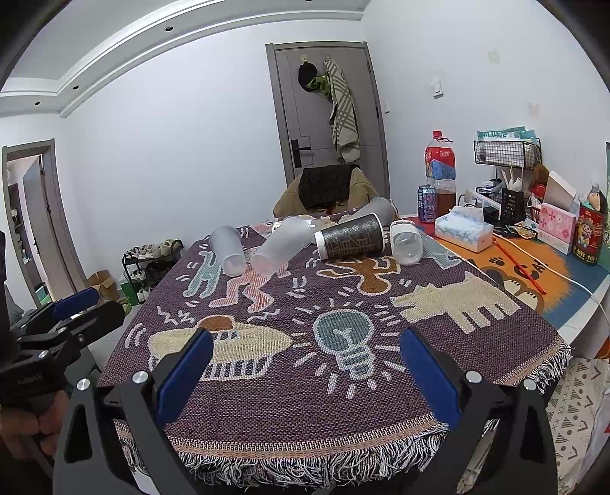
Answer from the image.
* **the dark patterned cup at (361, 236) real-world length:** 14.0 cm
* **which farther the patterned cloth at (305, 394) vs the dark patterned cup at (361, 236):** the dark patterned cup
* **the dark patterned cup at (361, 236) width:** 7.1 cm
